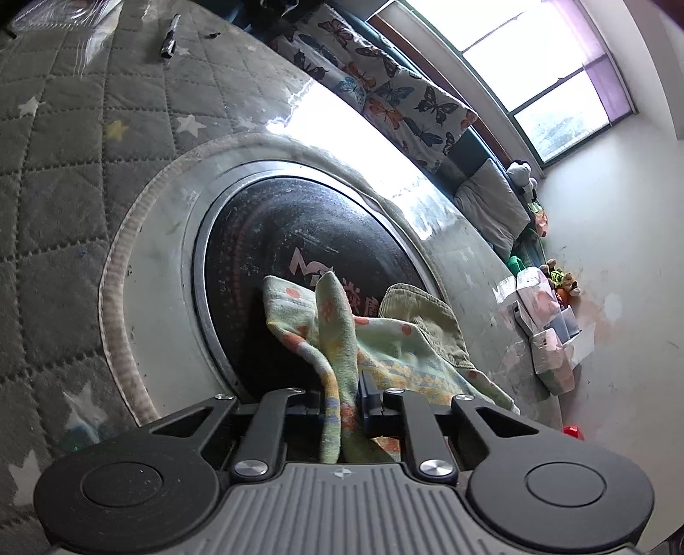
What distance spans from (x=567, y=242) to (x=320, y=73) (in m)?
2.101

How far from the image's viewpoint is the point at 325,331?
15.8 cm

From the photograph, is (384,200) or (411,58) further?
(411,58)

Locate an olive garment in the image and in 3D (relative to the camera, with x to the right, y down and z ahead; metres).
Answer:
(431,312), at (0.080, 0.011, 0.287)

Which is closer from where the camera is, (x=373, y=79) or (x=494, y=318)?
(x=494, y=318)

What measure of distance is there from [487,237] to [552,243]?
79.6 cm

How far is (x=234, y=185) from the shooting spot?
20.1 cm

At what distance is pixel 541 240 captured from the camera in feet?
6.961

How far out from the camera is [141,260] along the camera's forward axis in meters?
0.134

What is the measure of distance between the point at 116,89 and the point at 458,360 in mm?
373

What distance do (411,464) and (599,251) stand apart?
2497 millimetres

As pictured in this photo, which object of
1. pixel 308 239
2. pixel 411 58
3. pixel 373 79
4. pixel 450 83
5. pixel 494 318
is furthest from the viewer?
pixel 450 83

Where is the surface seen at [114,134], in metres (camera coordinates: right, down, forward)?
(-0.146, -0.105, 0.140)

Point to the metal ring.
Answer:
(200, 268)

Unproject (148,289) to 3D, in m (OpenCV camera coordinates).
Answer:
(-0.095, -0.005, 0.132)

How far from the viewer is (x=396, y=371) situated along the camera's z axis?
0.195 m

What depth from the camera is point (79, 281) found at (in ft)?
0.347

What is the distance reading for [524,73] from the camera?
184.5 centimetres

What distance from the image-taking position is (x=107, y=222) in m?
0.125

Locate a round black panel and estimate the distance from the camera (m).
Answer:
(291,239), 0.217 m

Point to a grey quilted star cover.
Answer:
[64, 171]
